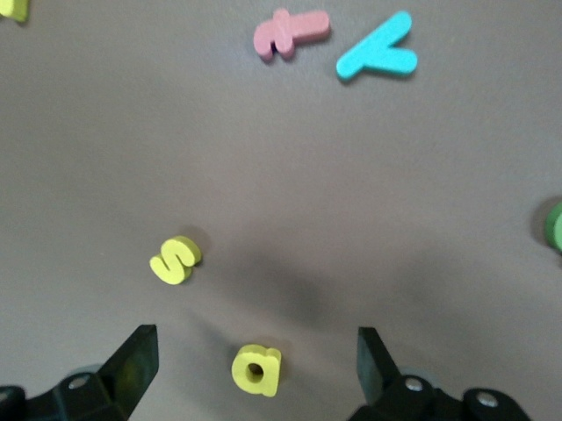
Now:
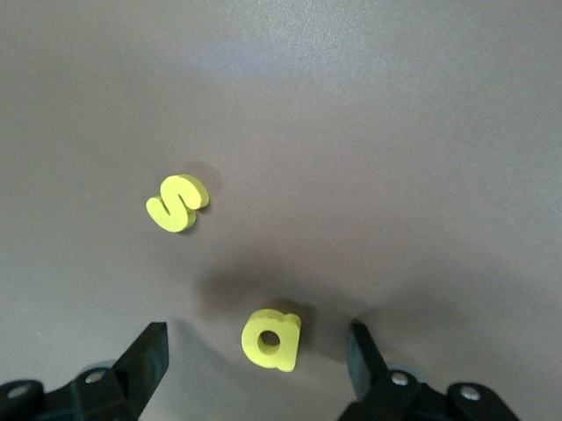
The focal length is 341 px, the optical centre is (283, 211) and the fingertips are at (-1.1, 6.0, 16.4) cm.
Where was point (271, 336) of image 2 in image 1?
[256, 367]
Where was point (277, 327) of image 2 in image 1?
[260, 360]
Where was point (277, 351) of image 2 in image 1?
[261, 380]
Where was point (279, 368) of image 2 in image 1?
[264, 394]
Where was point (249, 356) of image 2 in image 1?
[239, 384]
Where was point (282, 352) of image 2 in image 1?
[265, 380]
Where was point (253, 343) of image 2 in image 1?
[241, 373]
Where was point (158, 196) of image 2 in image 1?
[159, 256]
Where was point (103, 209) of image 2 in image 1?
[114, 265]
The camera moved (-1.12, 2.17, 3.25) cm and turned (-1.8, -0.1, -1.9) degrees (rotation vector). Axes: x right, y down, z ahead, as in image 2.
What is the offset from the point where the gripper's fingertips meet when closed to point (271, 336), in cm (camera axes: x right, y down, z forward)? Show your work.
In image 1: (256, 367)
Lens distortion: small
Corrected for the turn = (256, 367) rotated by (1.8, 0.1, 1.9) degrees = (252, 353)
Shift in x = 252 - 271 = -19 px
Pixels from centre = 252 - 283 = -31 px
Depth = (focal length * move right - pixels from centre * move ahead) / shift = (341 * (-1.12) - (-31) * 3.25) / (-19) = (-381.92 - (-100.75)) / (-19) = -281.17 / (-19) = 14.8 cm
Right of the camera = (x - centre x) * depth / focal length = (271 - 283) * 14.8 / 341 = -0.5 cm
Down from the camera = (y - centre y) * depth / focal length = (336 - 211) * 14.8 / 341 = 5.4 cm
Offset = (right, down, depth) - fingertips = (-0.5, 5.4, 14.8) - (-1.1, 6.0, 16.4) = (0.6, -0.6, -1.6) cm
Between the fingers? yes
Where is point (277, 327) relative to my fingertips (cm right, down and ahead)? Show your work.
In image 1: (260, 360)
Lens distortion: small
Corrected for the turn = (260, 360) rotated by (1.8, 0.1, 1.9) degrees = (256, 347)
Shift in x = 256 - 277 = -21 px
Pixels from centre = 256 - 283 = -27 px
Depth = (focal length * move right - pixels from centre * move ahead) / shift = (341 * (-1.12) - (-27) * 3.25) / (-21) = (-381.92 - (-87.75)) / (-21) = -294.17 / (-21) = 14.0 cm
Right of the camera = (x - centre x) * depth / focal length = (277 - 283) * 14.0 / 341 = -0.2 cm
Down from the camera = (y - centre y) * depth / focal length = (327 - 211) * 14.0 / 341 = 4.8 cm
Offset = (right, down, depth) - fingertips = (-0.2, 4.8, 14.0) - (-1.1, 6.0, 16.4) = (0.9, -1.2, -2.4) cm
Between the fingers? maybe
